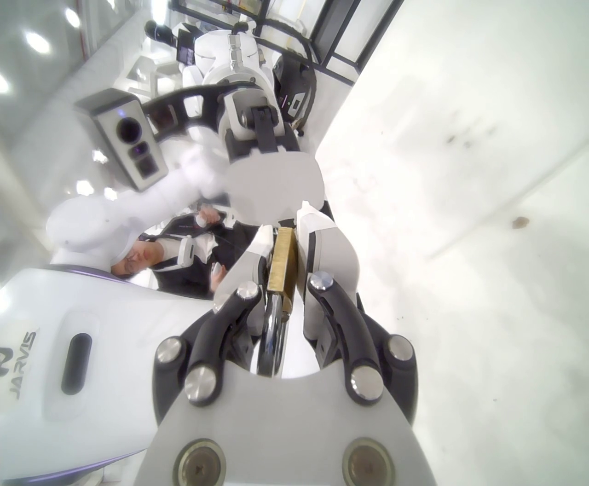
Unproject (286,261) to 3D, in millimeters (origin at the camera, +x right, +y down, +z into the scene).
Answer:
(-2, 11, 97)

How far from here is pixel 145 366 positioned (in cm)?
29.0

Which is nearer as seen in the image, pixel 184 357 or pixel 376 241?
pixel 184 357

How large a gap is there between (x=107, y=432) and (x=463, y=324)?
0.436 metres

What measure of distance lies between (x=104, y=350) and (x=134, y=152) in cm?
26.9

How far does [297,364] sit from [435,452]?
214 mm

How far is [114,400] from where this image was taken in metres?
0.256

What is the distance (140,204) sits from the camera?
1.424 ft

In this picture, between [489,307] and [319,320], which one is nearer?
[319,320]

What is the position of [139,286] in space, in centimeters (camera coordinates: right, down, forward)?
(-25.5, 8.4, 36.5)

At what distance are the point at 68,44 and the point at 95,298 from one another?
16.764ft

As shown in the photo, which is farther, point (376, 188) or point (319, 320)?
point (376, 188)

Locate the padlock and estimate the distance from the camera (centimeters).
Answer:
(282,262), 9.6 centimeters

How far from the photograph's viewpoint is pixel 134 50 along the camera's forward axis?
3.887 m

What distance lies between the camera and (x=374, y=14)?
2.702 feet

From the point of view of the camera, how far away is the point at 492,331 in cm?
21.2

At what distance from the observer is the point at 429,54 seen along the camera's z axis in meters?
0.302

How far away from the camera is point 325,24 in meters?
1.014
